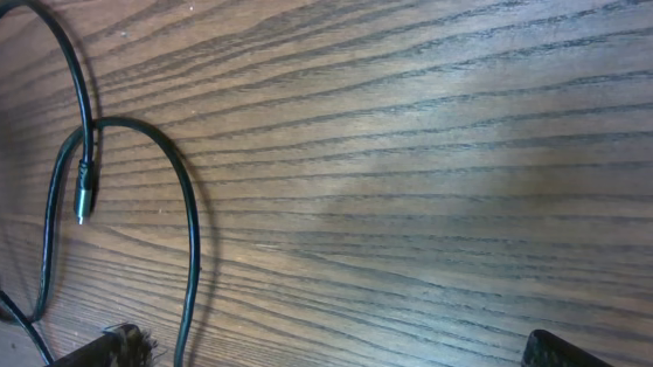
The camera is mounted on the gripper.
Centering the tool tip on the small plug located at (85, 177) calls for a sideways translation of 150 mm to the left.
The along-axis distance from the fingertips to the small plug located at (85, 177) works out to 134 mm.
